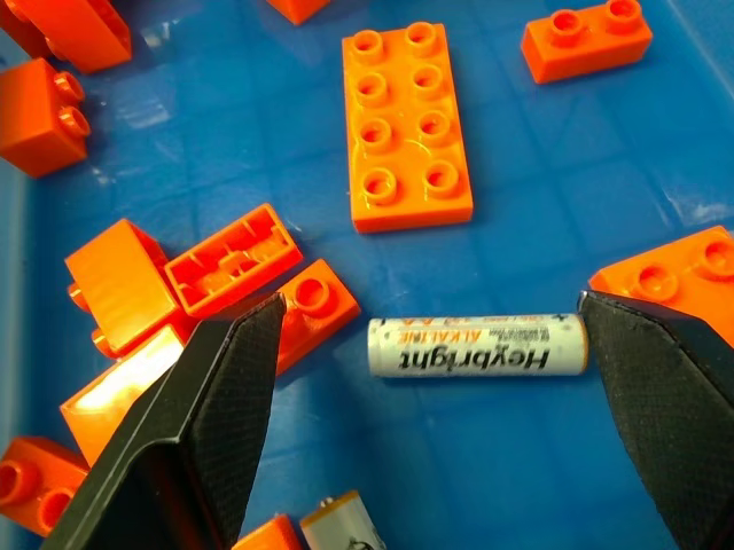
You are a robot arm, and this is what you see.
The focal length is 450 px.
> What's the range from the camera to the point at x=421, y=383, in cm? Roughly is fine. Just the number.
11
> how far away is the point at x=405, y=139 from the camera in this shot
Use cm. Roughly is fine. Just the number.
12
> the point at x=458, y=267 vs the point at x=271, y=52, which is further away
point at x=271, y=52
> the depth at the point at x=254, y=138, in cm? Roughly is fine. Just the number.
14
> Along the viewing direction, how far away is the point at x=169, y=275, in cm? Roughly is fine. Just the number.
11
> Depth reading at the point at x=530, y=214, in cm? Roughly is fine. Just the number.
12
